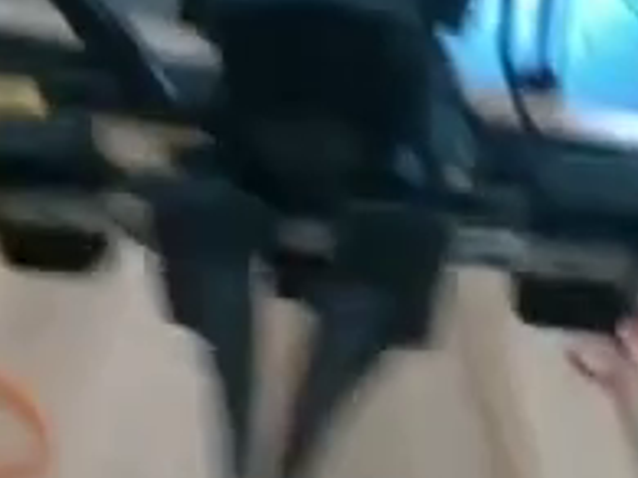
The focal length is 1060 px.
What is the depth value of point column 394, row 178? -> About 26.9 cm.
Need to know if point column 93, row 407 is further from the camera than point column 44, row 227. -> Yep.
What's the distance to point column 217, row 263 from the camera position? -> About 25.9 cm.
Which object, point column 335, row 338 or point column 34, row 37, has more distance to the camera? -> Point column 34, row 37.
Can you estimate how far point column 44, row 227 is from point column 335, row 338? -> About 9.3 cm.
